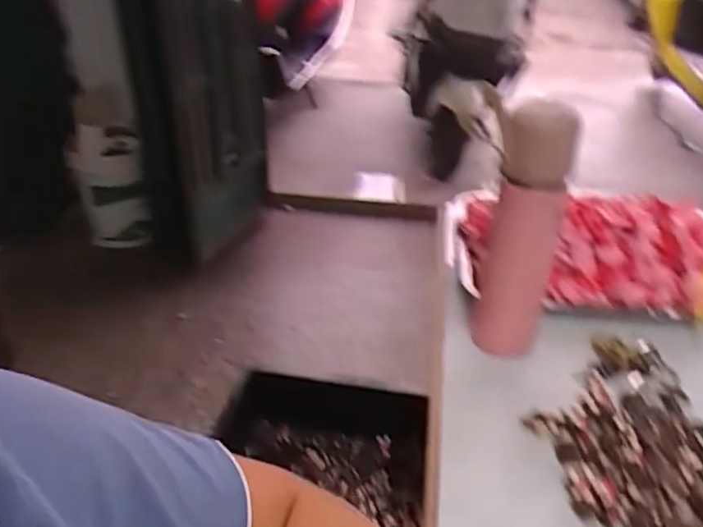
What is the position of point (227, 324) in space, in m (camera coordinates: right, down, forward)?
(-0.365, 0.180, 1.840)

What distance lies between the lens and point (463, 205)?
886mm

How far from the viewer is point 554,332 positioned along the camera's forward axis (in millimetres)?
701

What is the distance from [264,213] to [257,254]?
0.776 ft

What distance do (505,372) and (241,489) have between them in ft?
1.116

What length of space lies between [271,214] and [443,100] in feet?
2.738

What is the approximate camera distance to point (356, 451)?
2.944ft

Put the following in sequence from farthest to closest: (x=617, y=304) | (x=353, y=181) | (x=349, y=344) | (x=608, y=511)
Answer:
(x=353, y=181) → (x=349, y=344) → (x=617, y=304) → (x=608, y=511)

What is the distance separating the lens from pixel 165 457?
1.097ft

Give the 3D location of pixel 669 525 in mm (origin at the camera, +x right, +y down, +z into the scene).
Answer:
(241, 199, 470)

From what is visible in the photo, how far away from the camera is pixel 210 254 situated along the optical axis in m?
2.179

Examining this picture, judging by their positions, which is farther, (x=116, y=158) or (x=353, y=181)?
(x=353, y=181)

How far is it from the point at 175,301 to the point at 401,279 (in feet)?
2.355

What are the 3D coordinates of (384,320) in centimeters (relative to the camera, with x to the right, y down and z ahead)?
(10.5, 17.9, 196.2)

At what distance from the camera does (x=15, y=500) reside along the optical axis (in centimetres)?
24.6

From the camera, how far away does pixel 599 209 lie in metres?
0.763

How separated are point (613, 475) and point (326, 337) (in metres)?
1.442

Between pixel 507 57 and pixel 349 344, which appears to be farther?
pixel 507 57

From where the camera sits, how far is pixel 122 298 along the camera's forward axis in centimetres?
192.8

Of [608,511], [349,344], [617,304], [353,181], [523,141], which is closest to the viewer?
[608,511]

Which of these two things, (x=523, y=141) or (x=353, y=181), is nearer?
(x=523, y=141)

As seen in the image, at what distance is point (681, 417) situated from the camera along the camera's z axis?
1.853 feet

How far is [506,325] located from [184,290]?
142.0 cm
